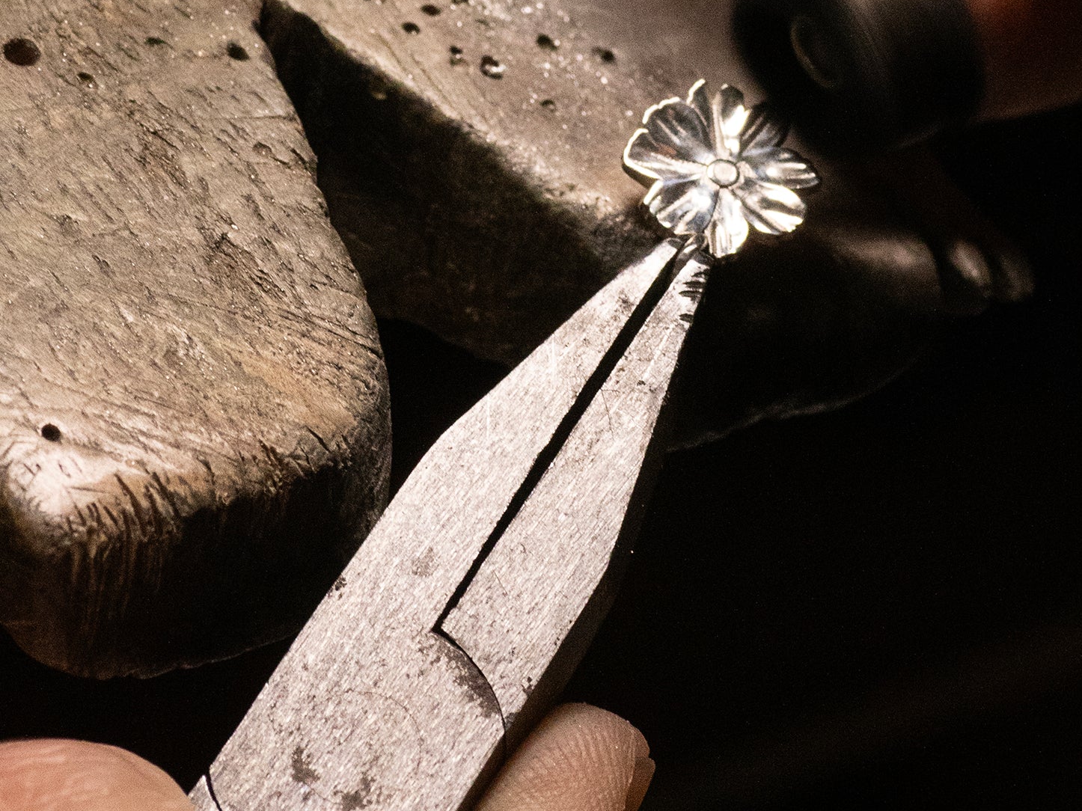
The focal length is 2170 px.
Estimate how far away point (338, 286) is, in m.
0.131
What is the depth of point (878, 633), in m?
0.146
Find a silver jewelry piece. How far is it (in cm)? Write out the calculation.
Pixel: (718, 170)
Opposite edges: (637, 130), (803, 213)
Size in the image = √((803 - 637)² + (213 - 130)²) = 186 px
Physical size ≈ 1.2 cm
Distance from the camera = focal length × physical size / size in the image = 2170 × 1.2 / 186 = 14.0 cm
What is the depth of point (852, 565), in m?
0.147
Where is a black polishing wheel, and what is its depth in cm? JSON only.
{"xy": [855, 28], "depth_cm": 13.3}
